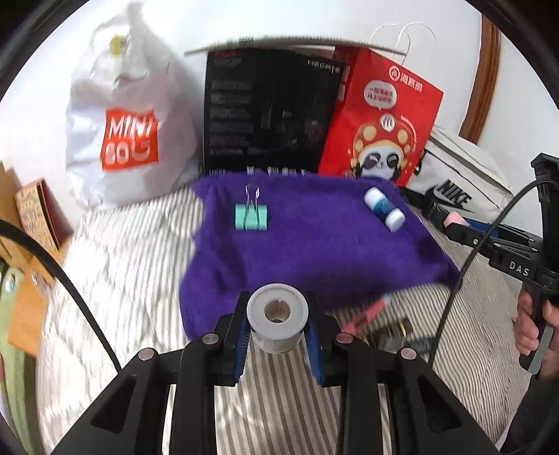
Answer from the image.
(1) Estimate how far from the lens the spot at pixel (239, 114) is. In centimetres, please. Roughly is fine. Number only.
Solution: 28
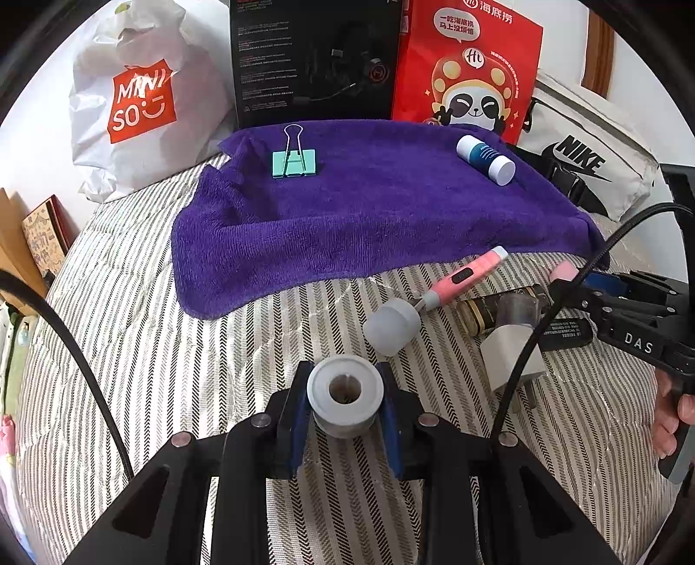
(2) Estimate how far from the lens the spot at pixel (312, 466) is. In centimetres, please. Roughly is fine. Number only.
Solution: 10
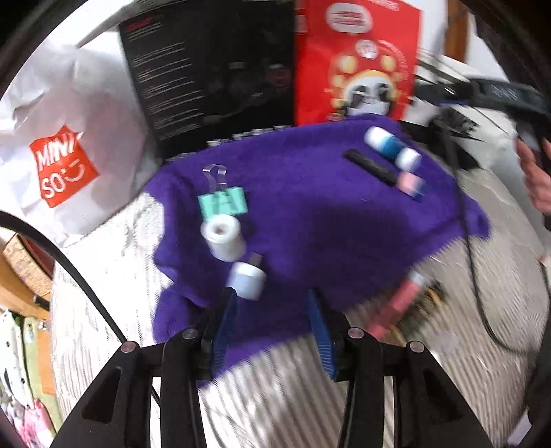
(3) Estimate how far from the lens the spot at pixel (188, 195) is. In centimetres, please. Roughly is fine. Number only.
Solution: 21
